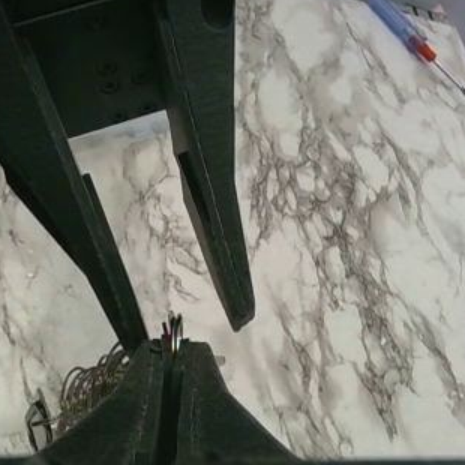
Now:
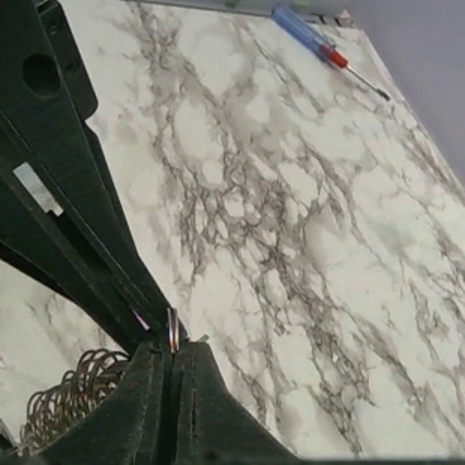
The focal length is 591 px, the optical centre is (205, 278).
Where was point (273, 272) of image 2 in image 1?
[335, 249]
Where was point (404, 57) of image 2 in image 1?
out of view
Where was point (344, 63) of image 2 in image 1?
[432, 57]
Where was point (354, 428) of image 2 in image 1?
[392, 410]
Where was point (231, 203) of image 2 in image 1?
[303, 176]
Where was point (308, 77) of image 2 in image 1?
[394, 65]
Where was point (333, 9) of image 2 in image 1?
[428, 2]
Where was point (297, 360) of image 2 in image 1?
[347, 337]
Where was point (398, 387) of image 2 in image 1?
[440, 380]
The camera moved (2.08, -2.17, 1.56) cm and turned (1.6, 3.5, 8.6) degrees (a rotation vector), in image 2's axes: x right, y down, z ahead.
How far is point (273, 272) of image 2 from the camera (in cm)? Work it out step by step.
Match in image 1: (335, 249)
Lens distortion: small
With the camera's turn undone = (335, 249) rotated by (-1.6, -3.5, -8.6) degrees = (293, 250)
Disparity in y = 250 - 272 = -22 px
Pixels from centre = 250 - 278 = -28 px
Depth = (focal length · move down - pixels from centre · move ahead) / disparity = (591 · (-2.17) - (-28) · 1.56) / (-22) = (-1282.47 - (-43.68)) / (-22) = -1238.79 / (-22) = 56.3 cm
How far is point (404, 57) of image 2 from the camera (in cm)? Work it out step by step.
Match in image 1: out of view, so can't triangulate
Depth by eye ≈ 81.6 cm
